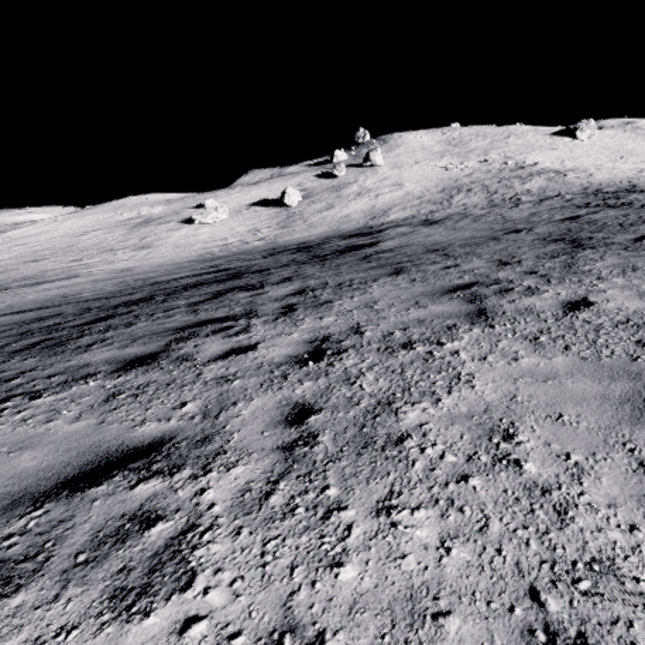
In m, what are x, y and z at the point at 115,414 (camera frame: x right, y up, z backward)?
(-1.79, -0.77, -3.94)

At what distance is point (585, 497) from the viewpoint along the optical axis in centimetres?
245

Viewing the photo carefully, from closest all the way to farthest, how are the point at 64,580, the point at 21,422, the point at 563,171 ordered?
the point at 64,580
the point at 21,422
the point at 563,171

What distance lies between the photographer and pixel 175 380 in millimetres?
4610

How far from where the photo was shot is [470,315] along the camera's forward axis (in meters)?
5.65

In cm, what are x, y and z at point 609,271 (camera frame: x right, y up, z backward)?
(440, 82, -710)

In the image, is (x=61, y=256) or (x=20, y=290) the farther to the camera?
(x=61, y=256)

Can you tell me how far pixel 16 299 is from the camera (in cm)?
1728

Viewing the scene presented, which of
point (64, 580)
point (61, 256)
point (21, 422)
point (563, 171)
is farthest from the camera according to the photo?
point (563, 171)

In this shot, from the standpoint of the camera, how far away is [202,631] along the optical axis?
1938mm

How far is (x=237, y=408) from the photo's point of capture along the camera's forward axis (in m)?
3.79

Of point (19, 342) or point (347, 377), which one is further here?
point (19, 342)

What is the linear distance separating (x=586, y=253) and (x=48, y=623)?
9.76 meters

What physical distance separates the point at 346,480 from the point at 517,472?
37.5 inches

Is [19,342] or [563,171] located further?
[563,171]

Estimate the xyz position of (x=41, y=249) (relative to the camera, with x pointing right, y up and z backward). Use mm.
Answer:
(-25836, 6855, -39932)

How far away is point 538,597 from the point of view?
1.96 meters

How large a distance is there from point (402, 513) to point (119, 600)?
1375 millimetres

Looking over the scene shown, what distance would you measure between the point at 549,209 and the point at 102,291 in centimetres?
2167

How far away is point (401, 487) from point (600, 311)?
3902 millimetres

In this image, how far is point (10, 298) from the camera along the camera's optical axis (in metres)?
18.4

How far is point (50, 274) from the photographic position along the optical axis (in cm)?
2981

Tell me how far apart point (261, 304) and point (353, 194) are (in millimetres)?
43431
